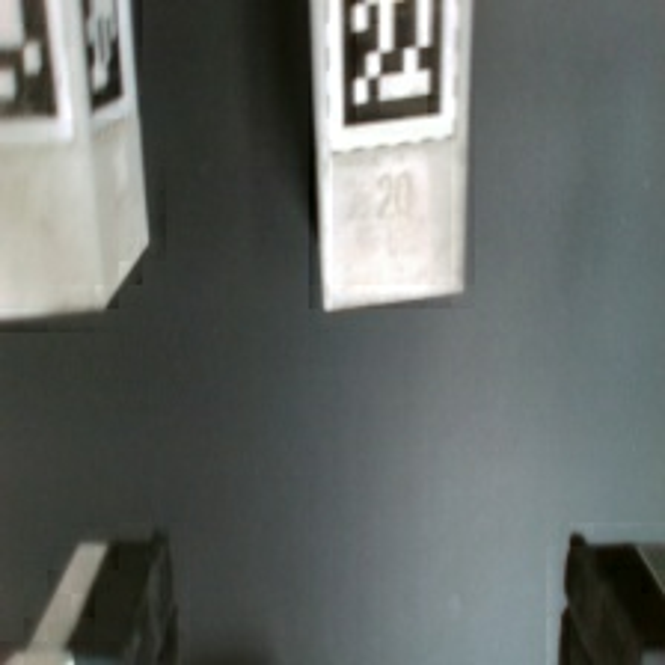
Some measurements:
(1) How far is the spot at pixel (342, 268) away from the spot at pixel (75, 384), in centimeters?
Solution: The distance is about 8 cm.
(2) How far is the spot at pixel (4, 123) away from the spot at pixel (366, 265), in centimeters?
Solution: The distance is about 7 cm.
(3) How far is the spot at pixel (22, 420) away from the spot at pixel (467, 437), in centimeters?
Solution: The distance is about 13 cm.
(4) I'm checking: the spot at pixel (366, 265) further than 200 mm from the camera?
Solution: Nope.
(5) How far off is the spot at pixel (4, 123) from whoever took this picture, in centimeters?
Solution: 9 cm.
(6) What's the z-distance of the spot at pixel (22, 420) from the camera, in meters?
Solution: I'd say 0.13 m.
